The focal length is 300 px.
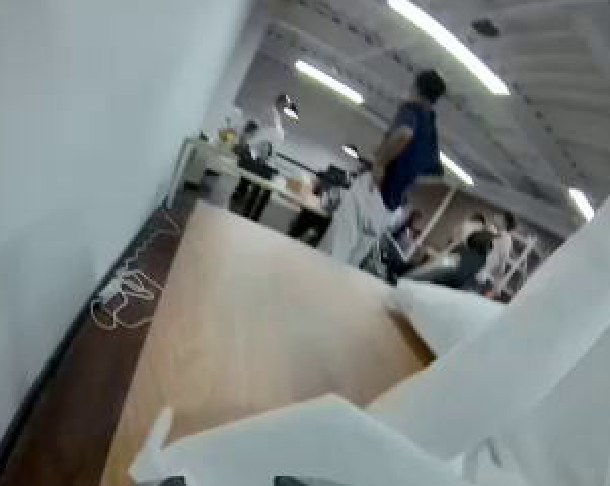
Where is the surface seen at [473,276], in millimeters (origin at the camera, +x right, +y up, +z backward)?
(1065, -165, -1904)

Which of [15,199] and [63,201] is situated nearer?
[15,199]

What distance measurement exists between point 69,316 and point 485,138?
6170 millimetres

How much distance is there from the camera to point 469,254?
1.958m

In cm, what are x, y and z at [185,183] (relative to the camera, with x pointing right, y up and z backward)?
(-161.4, 89.1, -414.7)

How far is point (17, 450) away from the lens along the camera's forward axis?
0.510 meters

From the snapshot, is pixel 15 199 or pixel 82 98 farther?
pixel 82 98

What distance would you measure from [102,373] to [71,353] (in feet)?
0.535

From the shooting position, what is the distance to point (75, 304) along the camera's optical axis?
1.018 metres

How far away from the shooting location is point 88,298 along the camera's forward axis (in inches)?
46.28

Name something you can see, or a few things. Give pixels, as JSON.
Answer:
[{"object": "cloth", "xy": [400, 440]}]

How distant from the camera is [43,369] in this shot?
0.759 meters

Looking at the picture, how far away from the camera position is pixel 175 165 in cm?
281.6

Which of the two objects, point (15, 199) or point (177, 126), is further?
point (177, 126)

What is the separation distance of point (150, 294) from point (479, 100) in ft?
16.005

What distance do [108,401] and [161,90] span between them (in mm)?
1363

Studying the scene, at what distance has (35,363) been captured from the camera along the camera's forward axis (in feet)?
2.252

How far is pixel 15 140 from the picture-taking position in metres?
0.390
